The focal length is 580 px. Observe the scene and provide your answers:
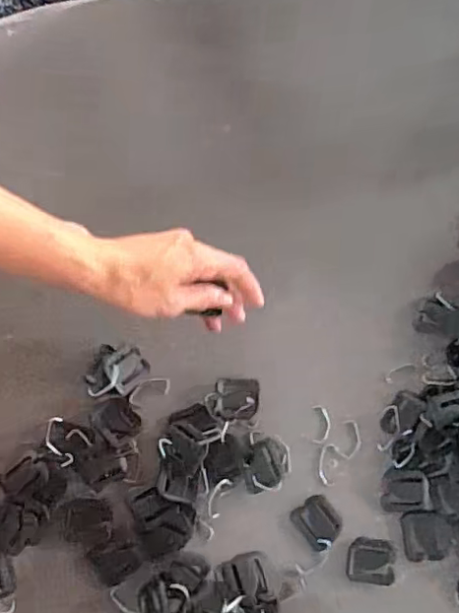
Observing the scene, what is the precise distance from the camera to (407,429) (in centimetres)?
49.9

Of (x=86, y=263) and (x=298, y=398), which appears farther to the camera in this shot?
(x=298, y=398)

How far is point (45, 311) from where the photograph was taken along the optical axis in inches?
20.03

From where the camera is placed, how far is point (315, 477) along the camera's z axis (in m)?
0.49

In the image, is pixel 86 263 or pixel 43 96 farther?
pixel 43 96

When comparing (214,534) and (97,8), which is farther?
(97,8)

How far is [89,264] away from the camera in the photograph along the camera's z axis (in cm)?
35.4

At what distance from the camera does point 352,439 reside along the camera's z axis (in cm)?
50.2

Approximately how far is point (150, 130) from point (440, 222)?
0.940ft

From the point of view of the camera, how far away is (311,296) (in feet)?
1.79

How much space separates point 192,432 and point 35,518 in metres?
0.15

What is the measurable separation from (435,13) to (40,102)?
1.373 ft

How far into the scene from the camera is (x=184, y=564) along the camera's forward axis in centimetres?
46.3

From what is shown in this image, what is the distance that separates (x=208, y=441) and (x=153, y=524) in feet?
0.27

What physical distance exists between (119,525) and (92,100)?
0.39 metres

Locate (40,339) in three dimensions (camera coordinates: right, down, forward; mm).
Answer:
(-172, 30, 510)

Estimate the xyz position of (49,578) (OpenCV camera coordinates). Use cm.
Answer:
(-14.7, 22.4, 45.0)

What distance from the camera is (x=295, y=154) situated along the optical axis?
55.4 cm

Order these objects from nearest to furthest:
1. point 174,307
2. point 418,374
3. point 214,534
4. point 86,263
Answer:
point 86,263 → point 174,307 → point 214,534 → point 418,374

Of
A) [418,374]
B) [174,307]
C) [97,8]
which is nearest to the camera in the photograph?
[174,307]

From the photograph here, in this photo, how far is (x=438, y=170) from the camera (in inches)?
22.95

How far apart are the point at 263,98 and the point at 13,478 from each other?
407 millimetres

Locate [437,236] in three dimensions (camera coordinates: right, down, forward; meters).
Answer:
(0.194, -0.065, 0.561)
